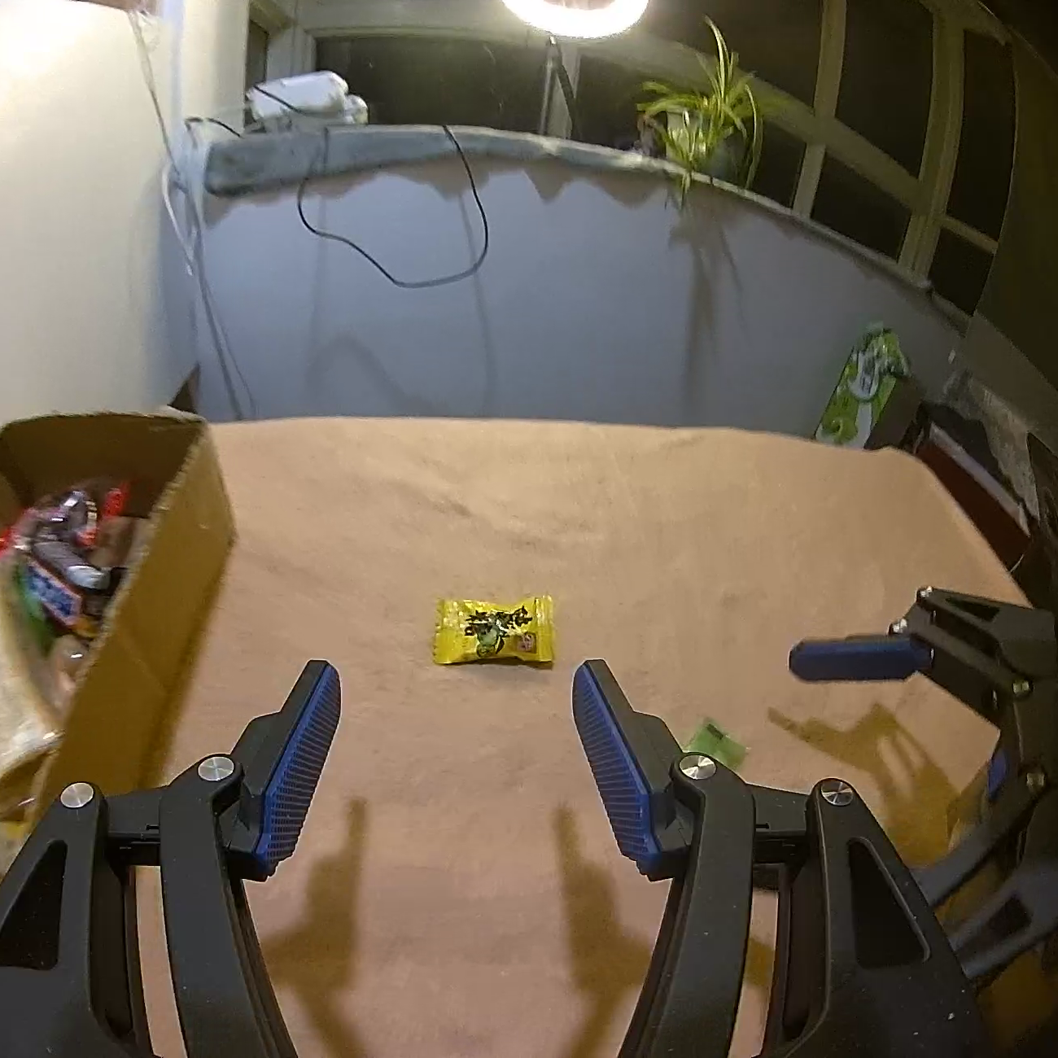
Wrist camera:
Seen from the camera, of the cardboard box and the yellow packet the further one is the yellow packet.
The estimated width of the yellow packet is 2.2 cm.
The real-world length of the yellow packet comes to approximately 4.7 cm.
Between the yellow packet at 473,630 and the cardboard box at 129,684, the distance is 13.0 cm.
